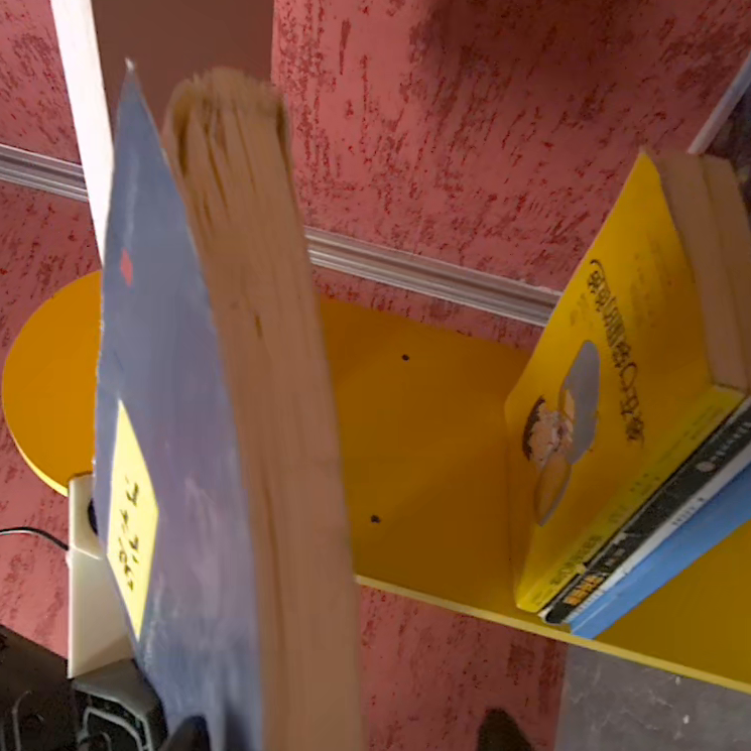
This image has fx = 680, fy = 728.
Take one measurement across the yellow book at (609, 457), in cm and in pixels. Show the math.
True size ≈ 21.4 cm
Edges: (525, 609), (725, 252)
Apparent size = √((725 − 525)² + (609 − 252)²) = 409 px
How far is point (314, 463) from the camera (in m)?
0.085
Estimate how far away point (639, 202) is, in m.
0.331
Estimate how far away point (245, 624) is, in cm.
8.2
